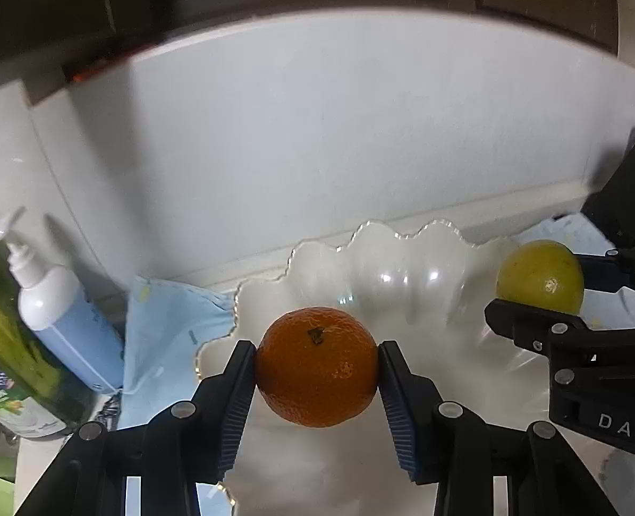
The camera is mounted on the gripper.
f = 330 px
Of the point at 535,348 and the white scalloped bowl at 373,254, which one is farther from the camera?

white scalloped bowl at 373,254

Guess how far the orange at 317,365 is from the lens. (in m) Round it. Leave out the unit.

0.10

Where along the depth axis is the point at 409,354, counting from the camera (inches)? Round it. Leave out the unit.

10

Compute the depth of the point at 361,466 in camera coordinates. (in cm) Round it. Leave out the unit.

18

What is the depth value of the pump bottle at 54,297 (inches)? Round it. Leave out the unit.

7

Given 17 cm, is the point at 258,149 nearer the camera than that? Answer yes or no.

no

